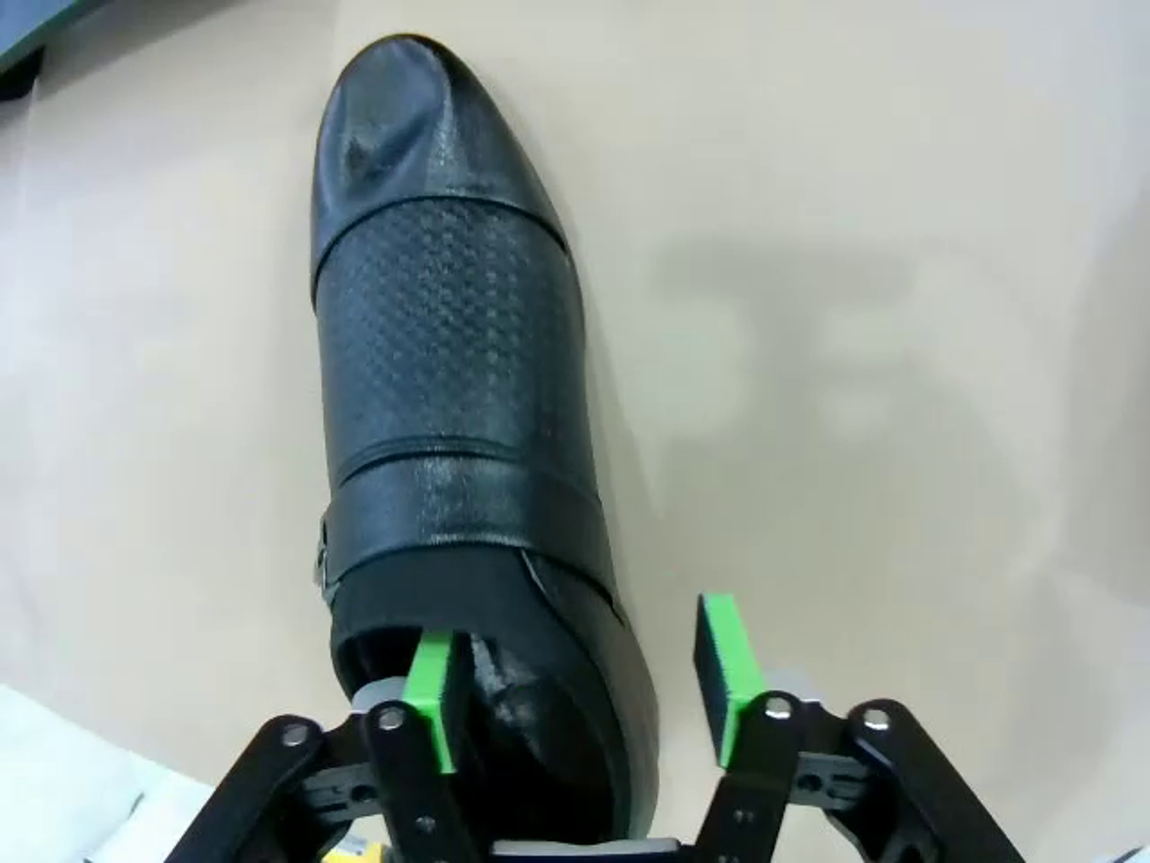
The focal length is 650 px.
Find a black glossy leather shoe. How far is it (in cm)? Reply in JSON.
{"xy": [464, 525], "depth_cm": 14.2}
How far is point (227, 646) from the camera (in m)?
0.274
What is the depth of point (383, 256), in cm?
16.9
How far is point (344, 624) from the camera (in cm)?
13.5
